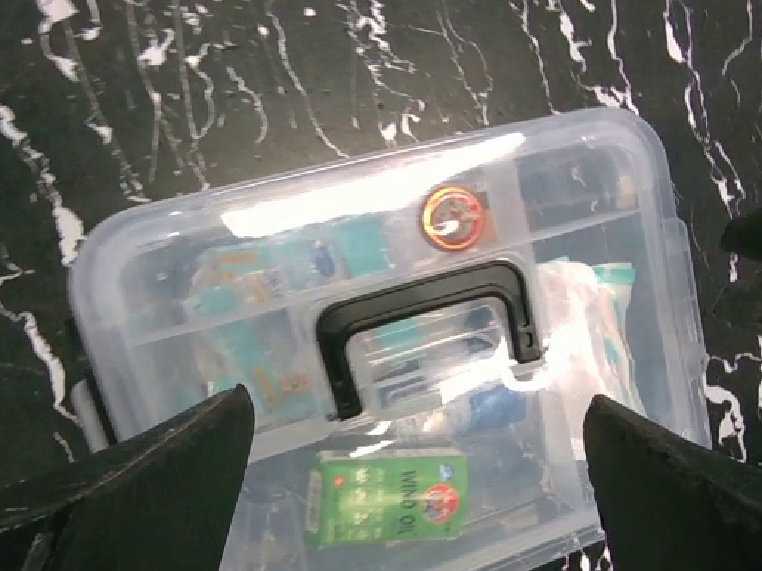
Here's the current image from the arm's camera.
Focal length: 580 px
Q1. Which side would I find the dark handle on relative to my fingers, left or right? Reply in plain English.
A1. The dark handle? right.

Q2. Quick one: lateral offset from the jaws to the green packet? Reply in plain English.
A2. 0.7 cm left, approximately.

Q3. Compute the distance along the gripper's forward axis from the finger tips to the lid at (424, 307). Reply in plain English.
A3. About 5.6 cm along the axis.

Q4. Does the ray from the fingers go within 1.1 cm of the lid?
A4. No.

Q5. What is the projected distance from the fingertips to the dark handle along the approach direction? Reply in plain English.
A5. Roughly 6.8 cm.

